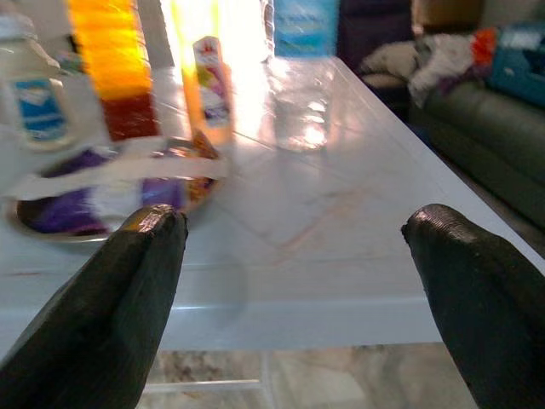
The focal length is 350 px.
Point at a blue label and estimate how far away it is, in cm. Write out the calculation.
Pixel: (43, 117)
Opposite edges: (32, 80), (48, 139)
Size in the image = √((48 - 32)² + (139 - 80)²) = 61 px
Actual size ≈ 6.4 cm
Distance = focal length × actual size / size in the image = 350 × 6.4 / 61 = 36.7 cm
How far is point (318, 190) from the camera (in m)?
0.311
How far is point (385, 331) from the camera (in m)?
0.206
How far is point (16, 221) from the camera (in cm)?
23.0
